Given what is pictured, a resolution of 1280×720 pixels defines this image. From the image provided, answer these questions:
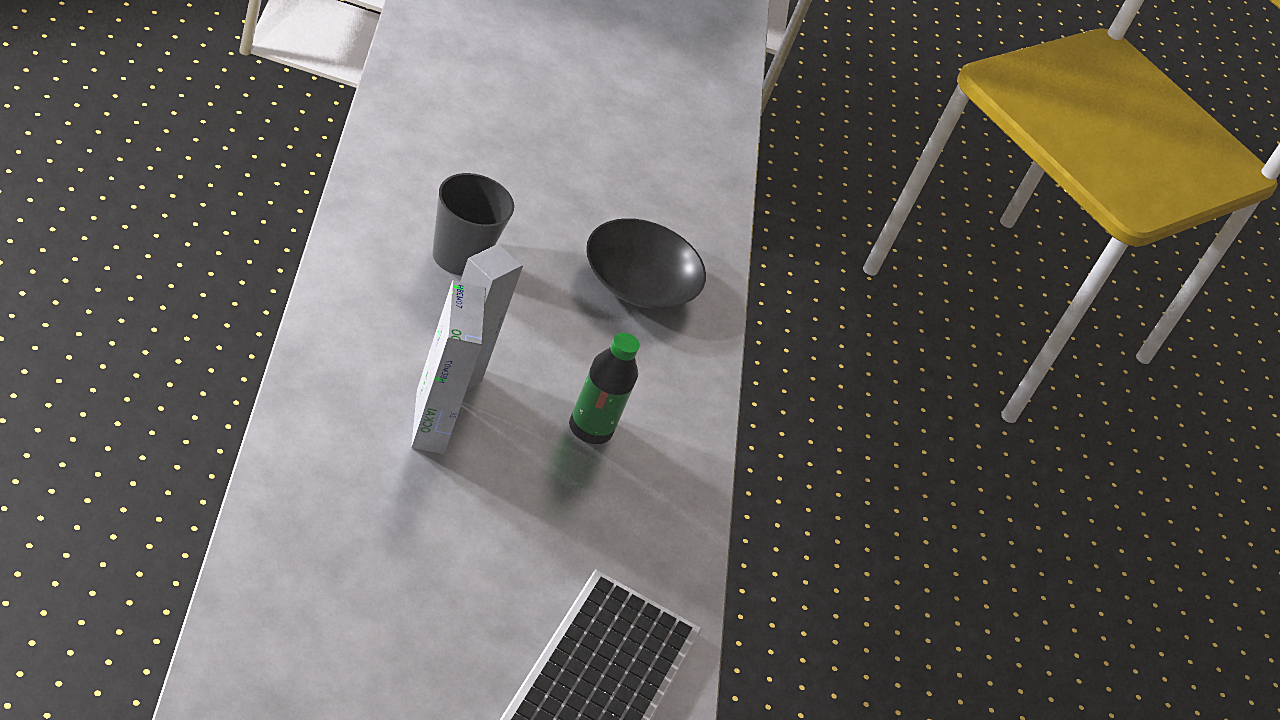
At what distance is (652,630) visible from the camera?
6.834 ft

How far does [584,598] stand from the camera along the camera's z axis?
2.089 m

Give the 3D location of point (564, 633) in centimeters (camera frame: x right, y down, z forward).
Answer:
(-7.8, 28.1, 205.0)

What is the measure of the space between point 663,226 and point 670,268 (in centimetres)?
5.5

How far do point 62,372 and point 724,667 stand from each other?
41.38 inches

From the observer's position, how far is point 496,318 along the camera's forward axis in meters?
2.194

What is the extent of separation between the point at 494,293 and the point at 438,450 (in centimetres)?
18.6

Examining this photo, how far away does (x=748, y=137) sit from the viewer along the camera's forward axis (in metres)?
2.755

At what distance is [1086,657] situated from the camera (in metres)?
3.110

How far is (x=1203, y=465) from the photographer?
351.5 centimetres

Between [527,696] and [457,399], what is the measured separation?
337 millimetres

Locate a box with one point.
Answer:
(449, 367)

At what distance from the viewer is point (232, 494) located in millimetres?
2064

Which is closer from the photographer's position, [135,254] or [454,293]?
[454,293]

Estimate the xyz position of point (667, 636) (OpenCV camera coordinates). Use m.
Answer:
(0.029, 0.289, 2.087)

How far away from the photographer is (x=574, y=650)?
2.039 m

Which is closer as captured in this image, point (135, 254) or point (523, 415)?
point (523, 415)

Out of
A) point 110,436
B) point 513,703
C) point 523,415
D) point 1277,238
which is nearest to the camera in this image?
point 513,703

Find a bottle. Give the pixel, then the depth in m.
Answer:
[606,391], 2.206 m
